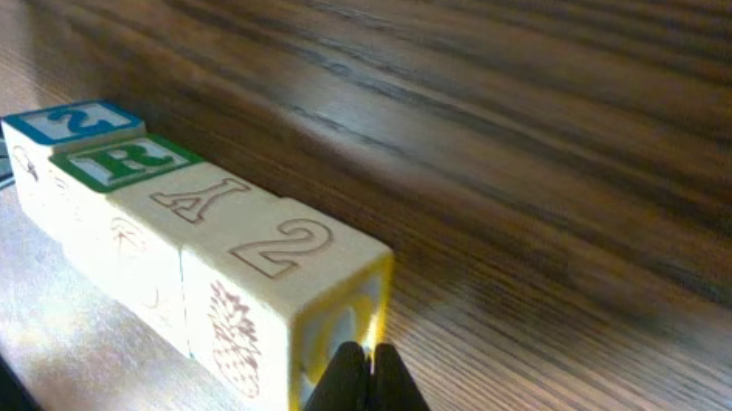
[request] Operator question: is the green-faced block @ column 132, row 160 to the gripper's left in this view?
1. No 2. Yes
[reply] 2.
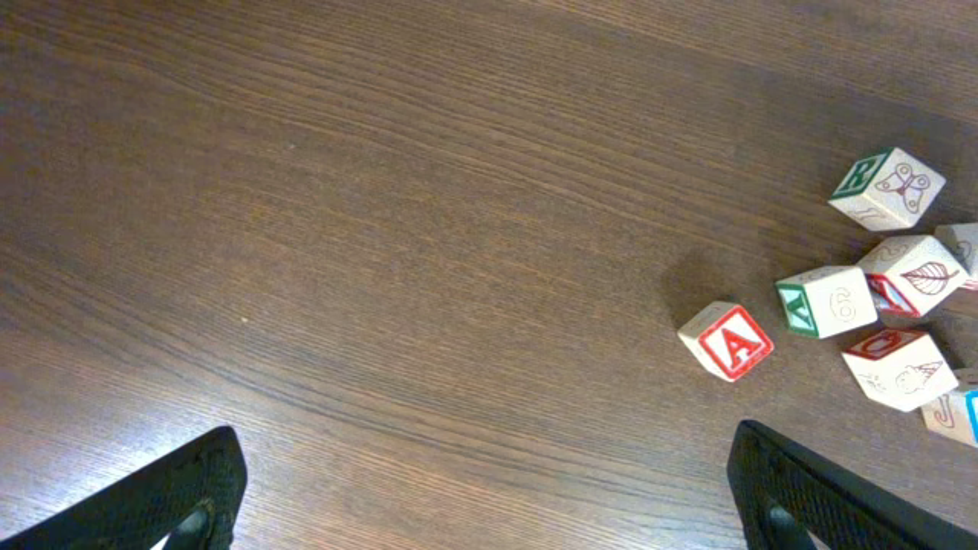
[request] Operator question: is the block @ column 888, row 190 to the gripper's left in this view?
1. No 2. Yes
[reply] 1.
